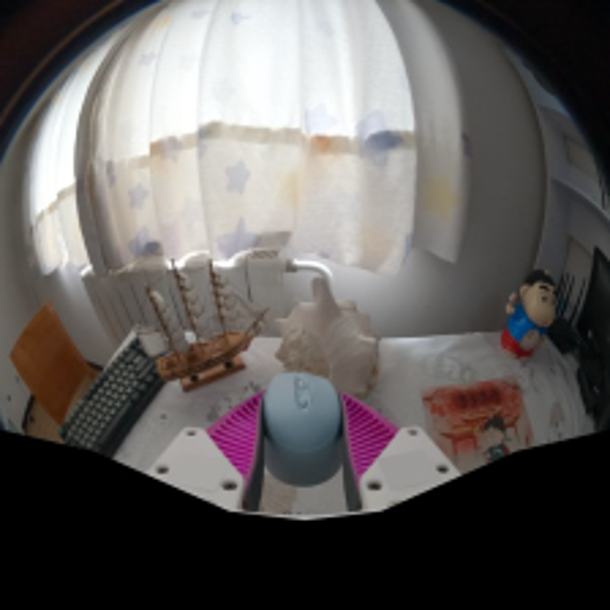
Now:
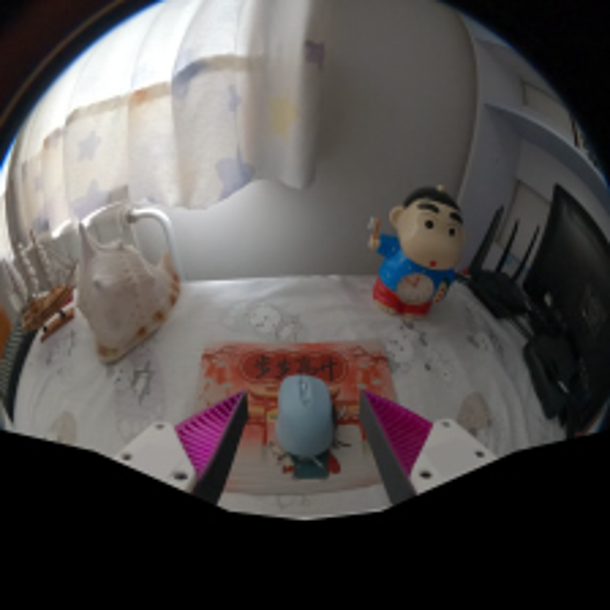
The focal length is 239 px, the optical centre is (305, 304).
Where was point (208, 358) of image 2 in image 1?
[428, 400]
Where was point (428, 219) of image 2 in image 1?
[544, 295]
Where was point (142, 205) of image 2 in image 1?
[307, 257]
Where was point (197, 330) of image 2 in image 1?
[410, 380]
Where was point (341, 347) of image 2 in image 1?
[497, 382]
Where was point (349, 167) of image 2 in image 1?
[473, 240]
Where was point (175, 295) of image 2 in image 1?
[377, 351]
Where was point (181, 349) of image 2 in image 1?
[404, 396]
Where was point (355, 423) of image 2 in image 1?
[511, 426]
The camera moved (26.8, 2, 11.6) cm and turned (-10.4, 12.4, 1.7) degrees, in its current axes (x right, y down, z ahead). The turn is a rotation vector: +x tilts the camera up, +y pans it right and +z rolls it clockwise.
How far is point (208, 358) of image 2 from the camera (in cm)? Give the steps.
In image 1: (428, 400)
Lens distortion: too large to triangulate
Estimated depth ≈ 30.1 cm
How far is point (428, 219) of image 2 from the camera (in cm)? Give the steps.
In image 1: (544, 295)
Lens distortion: too large to triangulate
Estimated depth ≈ 27.2 cm
